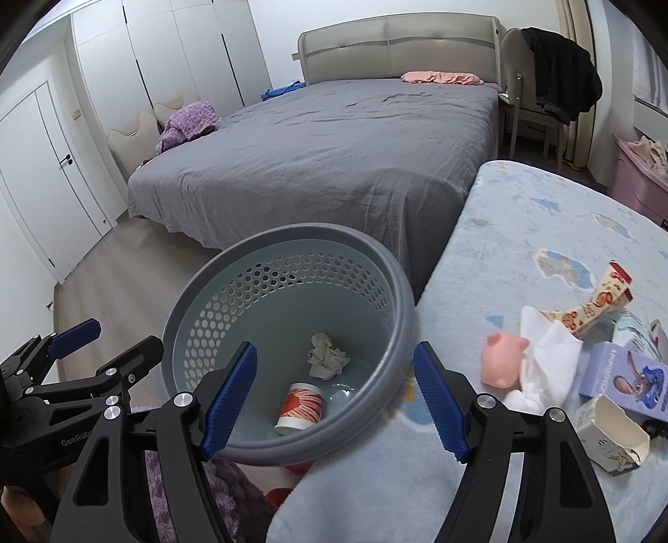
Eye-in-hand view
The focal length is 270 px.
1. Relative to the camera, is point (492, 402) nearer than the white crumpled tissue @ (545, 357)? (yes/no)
yes
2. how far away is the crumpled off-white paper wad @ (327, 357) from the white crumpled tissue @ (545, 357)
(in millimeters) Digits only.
337
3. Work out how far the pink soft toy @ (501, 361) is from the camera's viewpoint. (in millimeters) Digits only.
151
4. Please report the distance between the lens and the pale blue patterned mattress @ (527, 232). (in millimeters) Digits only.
268
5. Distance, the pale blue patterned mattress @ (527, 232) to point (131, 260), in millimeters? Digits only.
1968
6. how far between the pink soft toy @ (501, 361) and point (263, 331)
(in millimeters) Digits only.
328
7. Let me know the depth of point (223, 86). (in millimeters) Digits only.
2101
